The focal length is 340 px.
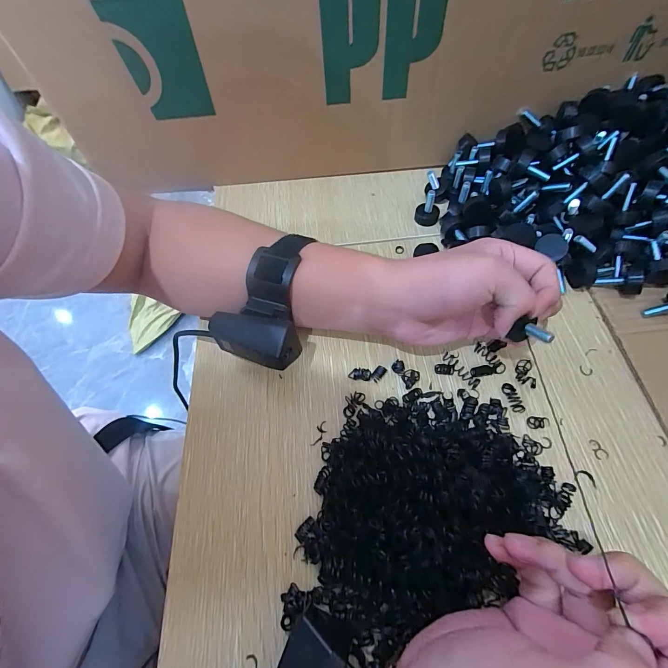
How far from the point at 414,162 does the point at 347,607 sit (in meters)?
0.417

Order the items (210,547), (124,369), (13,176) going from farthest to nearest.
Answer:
(124,369) → (210,547) → (13,176)

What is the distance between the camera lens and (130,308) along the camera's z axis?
1249 mm

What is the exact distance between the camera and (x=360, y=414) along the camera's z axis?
262 mm

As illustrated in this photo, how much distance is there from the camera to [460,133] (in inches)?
14.42

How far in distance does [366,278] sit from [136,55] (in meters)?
0.283

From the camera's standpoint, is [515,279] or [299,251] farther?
[299,251]

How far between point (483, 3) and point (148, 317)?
3.981ft

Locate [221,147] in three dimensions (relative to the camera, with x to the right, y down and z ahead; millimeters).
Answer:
(-122, -202, 370)

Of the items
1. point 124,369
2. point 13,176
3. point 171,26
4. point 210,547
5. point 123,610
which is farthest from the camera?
point 124,369

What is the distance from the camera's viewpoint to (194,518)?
236mm

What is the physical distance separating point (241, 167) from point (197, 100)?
0.076 metres

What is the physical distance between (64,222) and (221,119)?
0.202m

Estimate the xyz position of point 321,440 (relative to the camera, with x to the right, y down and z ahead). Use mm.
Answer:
(-9, 80, 257)

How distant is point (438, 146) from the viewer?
1.236ft

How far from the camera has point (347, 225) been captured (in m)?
0.365

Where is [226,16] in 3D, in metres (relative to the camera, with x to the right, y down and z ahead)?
(-0.087, -0.256, 0.275)

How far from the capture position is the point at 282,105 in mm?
335

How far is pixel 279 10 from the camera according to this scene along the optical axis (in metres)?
0.277

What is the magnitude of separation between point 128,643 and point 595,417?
1.481 ft

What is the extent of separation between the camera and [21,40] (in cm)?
28.7

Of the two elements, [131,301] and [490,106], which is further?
[131,301]

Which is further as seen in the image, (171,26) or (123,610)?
(123,610)
